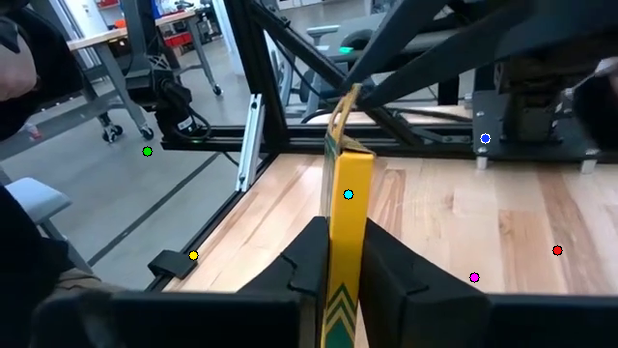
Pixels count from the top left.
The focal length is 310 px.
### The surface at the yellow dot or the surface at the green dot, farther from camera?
the surface at the green dot

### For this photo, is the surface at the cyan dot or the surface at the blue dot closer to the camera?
the surface at the cyan dot

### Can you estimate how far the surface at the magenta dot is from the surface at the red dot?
roughly 8.1 cm

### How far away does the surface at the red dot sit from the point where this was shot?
roughly 27.8 cm

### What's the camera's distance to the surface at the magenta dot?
roughly 27.3 cm

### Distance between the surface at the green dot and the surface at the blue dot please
roughly 306.9 cm

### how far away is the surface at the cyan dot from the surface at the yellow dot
roughly 33.2 cm

